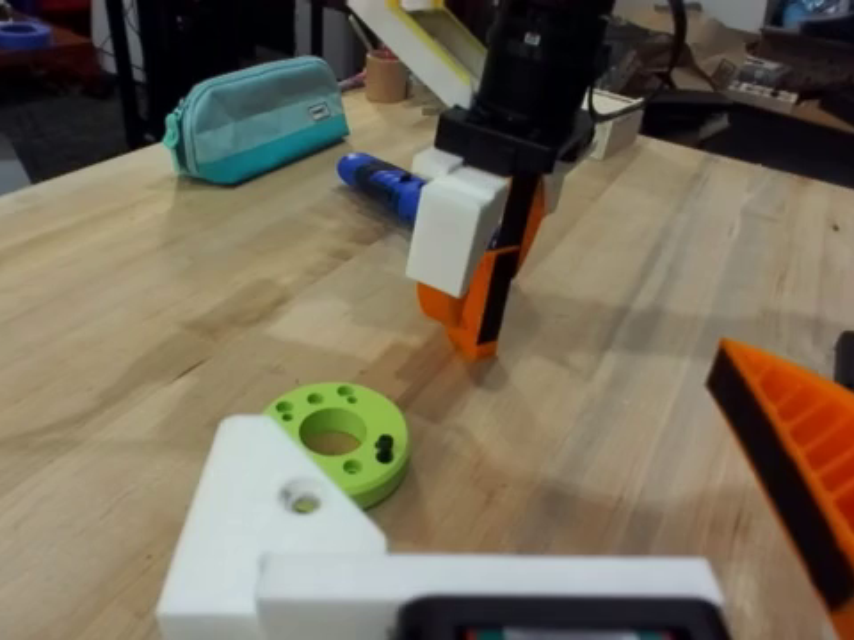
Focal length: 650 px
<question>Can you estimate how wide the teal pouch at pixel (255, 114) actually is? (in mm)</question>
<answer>approx. 99 millimetres</answer>
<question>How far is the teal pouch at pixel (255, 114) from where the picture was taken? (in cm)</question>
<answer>approx. 64 centimetres</answer>
